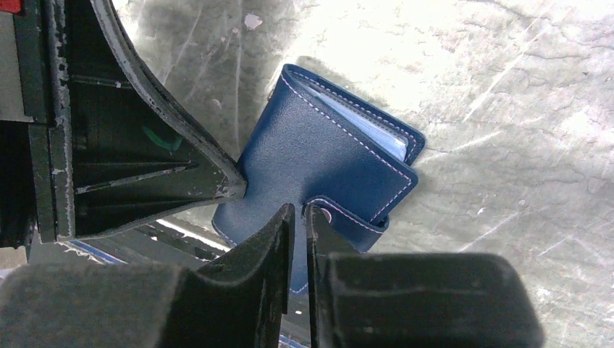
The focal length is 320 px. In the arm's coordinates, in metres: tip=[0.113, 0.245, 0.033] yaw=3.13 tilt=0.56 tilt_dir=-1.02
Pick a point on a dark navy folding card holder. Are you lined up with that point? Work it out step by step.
Dark navy folding card holder: at (331, 151)
Where the gripper would land: (318, 187)
Error right in the picture ≈ 0.012 m
Error up in the picture ≈ 0.028 m
Picture right, in the arm's axes = (cos(yaw), sin(yaw)) = (cos(3.13), sin(3.13)) = (-1.000, 0.012)
Picture up, in the arm's axes = (-sin(yaw), cos(yaw)) = (-0.012, -1.000)
Move = error right · picture right + error up · picture up = 0.012 · (-1.000, 0.012) + 0.028 · (-0.012, -1.000) = (-0.012, -0.028) m
New position = tip + move = (0.113, 0.245) + (-0.012, -0.028) = (0.101, 0.217) m
Length of the move = √((-0.012)² + (-0.028)²) = 0.030 m
Lined up (within 0.02 m)? 0.030 ≥ 0.02, so no
